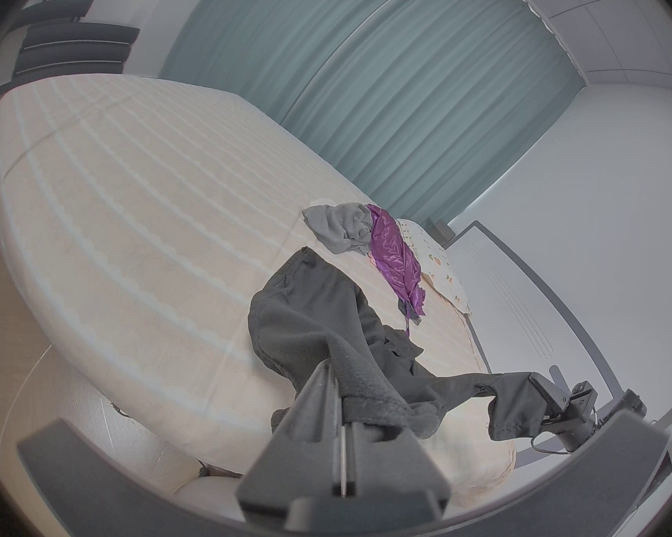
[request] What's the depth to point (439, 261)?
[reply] 0.95 metres
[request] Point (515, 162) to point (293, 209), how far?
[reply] 1.99 metres
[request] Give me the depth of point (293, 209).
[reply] 0.53 metres
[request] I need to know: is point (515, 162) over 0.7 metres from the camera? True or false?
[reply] true
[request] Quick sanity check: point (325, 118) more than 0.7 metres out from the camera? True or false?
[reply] true
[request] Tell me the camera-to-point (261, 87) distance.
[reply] 1.25 metres
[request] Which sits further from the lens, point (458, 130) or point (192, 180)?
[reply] point (458, 130)
